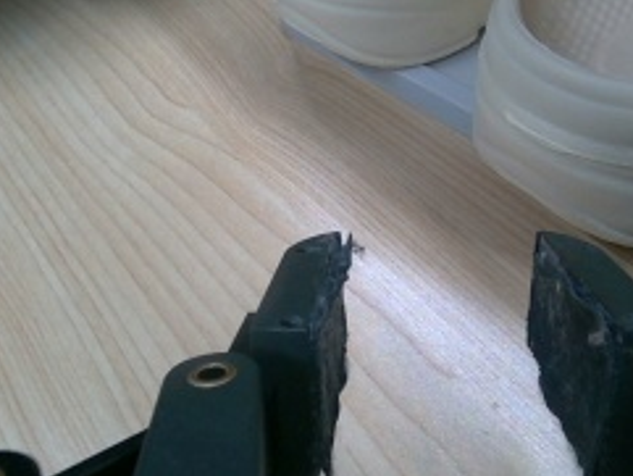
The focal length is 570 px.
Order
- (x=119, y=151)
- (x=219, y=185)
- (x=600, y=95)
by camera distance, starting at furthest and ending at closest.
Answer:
(x=119, y=151)
(x=219, y=185)
(x=600, y=95)

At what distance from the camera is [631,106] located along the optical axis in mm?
113

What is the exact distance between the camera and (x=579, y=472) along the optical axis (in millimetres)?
133

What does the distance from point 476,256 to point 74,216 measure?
0.489ft

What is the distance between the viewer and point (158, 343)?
18.6 centimetres

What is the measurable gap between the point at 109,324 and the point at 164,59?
128 mm

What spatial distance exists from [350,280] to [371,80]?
3.44 inches

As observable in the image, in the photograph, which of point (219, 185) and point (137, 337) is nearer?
point (137, 337)

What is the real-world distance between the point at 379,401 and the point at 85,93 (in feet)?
0.633

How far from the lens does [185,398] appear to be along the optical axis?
68 mm

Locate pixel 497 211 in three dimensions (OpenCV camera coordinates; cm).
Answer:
(5.9, -0.9, 17.9)

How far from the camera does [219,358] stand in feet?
0.247

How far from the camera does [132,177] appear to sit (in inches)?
9.02

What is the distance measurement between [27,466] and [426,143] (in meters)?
0.166

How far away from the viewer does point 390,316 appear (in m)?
0.170

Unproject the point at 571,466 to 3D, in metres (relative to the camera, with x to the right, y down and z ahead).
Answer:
(0.063, 0.057, 0.134)

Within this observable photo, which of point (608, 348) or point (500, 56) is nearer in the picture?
point (608, 348)

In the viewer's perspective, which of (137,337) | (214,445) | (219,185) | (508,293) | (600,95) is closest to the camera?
(214,445)

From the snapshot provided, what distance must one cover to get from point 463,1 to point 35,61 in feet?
0.672

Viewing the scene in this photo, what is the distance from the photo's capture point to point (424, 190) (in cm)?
19.1

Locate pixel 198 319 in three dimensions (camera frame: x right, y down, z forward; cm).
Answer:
(-3.7, 2.6, 18.7)

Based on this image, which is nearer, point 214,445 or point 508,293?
point 214,445

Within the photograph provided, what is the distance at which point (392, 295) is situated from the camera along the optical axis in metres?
0.173
